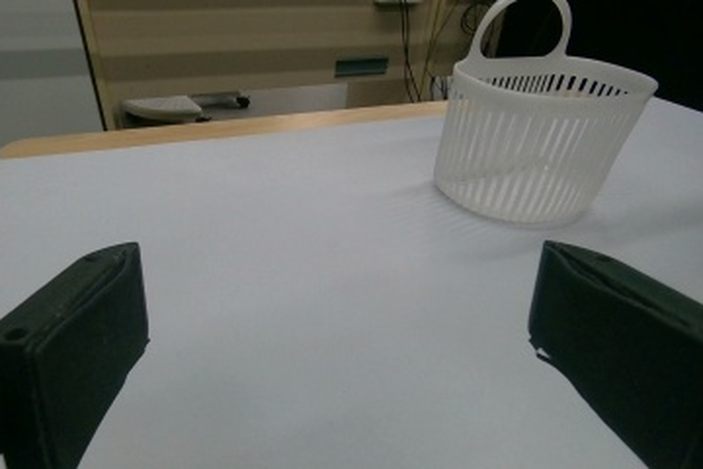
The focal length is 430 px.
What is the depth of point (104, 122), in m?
1.313
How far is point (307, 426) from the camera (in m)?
0.177
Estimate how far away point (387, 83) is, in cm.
171.7
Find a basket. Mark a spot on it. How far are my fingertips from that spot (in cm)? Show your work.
Where the fingertips would meet: at (327, 262), depth ≈ 11.4 cm
Basket: at (545, 112), depth ≈ 25.3 cm
Ahead = object depth − fingertip depth = 25.3 − 11.4 = 13.9 cm
Right of the fingertips ≈ 14.3 cm
Down from the fingertips ≈ -8.1 cm
Total distance = √(ahead² + right² + down²) = √(13.9² + 14.3² + (-8.1)²) = 21.5 cm
